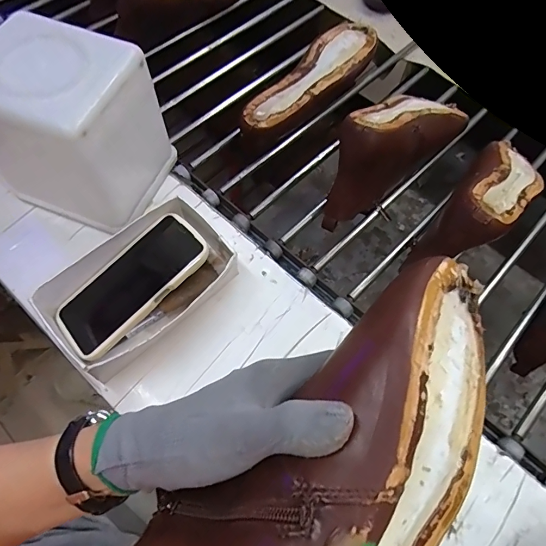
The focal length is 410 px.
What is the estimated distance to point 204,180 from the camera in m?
0.603

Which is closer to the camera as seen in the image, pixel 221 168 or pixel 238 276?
pixel 238 276

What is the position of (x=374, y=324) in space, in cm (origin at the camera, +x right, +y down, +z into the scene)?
(5.3, 2.7, 21.5)

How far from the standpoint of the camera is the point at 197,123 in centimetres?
64.3

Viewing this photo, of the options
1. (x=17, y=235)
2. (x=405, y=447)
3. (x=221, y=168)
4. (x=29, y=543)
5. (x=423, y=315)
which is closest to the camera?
(x=405, y=447)

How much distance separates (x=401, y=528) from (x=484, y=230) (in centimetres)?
34.1

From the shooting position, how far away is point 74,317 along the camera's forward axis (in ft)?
1.484

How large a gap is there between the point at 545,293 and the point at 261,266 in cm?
36.6

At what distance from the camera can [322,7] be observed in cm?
77.5

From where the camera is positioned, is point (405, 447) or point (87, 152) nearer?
point (405, 447)

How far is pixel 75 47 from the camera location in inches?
15.55

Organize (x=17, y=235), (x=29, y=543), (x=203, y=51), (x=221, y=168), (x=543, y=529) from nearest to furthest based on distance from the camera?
(x=543, y=529) → (x=29, y=543) → (x=17, y=235) → (x=221, y=168) → (x=203, y=51)

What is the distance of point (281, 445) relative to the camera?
182 mm

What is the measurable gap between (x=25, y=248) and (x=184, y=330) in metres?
0.223

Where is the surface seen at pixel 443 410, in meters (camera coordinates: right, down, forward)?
(0.083, 0.067, 0.201)

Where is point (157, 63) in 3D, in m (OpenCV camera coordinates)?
(-0.190, -0.346, 0.682)

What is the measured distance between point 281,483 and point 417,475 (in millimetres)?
61

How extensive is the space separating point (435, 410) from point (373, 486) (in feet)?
0.160

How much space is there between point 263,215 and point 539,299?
442 mm

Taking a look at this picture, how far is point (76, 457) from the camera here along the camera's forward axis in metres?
0.226

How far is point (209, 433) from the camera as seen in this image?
20.1cm

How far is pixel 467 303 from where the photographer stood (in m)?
0.245
